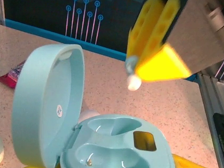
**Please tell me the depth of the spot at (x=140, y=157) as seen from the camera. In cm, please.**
The distance from the camera to the spot at (x=140, y=157) comes out to 6.7cm.

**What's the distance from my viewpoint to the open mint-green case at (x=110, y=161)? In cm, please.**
The camera is separated from the open mint-green case at (x=110, y=161) by 7.0cm.

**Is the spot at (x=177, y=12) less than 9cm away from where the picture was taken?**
No.

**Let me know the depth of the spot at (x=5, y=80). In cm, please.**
In this image, the depth of the spot at (x=5, y=80) is roughly 44.2cm.

